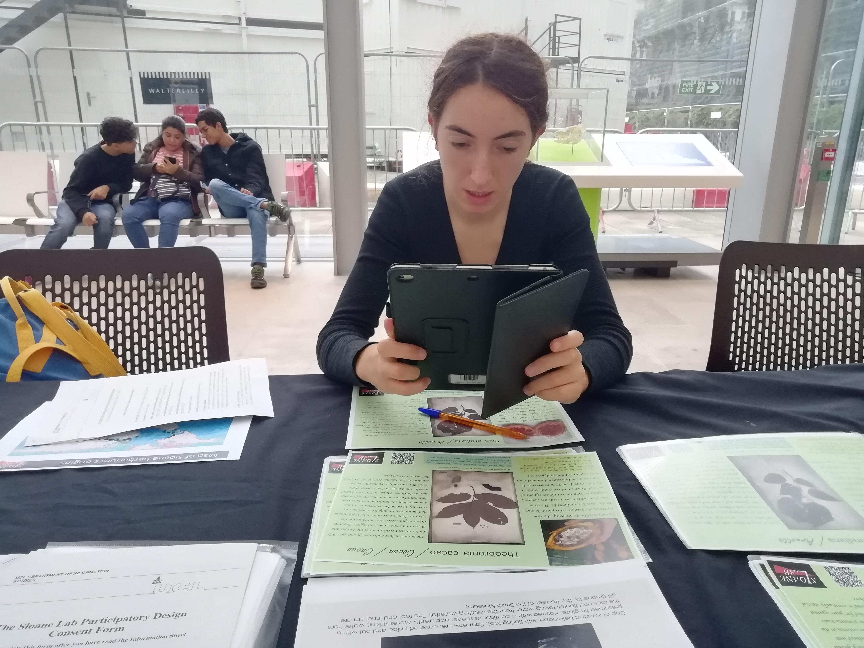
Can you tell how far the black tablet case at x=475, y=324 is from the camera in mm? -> 856 mm.
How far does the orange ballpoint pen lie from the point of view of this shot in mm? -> 917 mm.
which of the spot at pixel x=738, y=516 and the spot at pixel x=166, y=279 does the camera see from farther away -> The spot at pixel x=166, y=279.
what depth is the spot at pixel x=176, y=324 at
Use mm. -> 1221 mm.
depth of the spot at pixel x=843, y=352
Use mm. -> 1222 mm.
